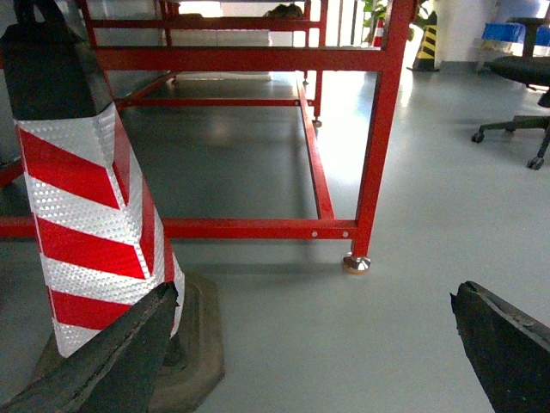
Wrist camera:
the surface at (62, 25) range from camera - 43.6 cm
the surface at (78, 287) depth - 55.4 cm
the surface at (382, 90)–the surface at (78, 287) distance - 66.5 cm
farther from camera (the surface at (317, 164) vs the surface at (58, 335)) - The surface at (317, 164)
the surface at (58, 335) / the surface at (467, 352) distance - 67.7 cm
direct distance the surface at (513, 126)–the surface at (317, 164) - 126.9 cm
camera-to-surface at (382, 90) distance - 69.9 cm
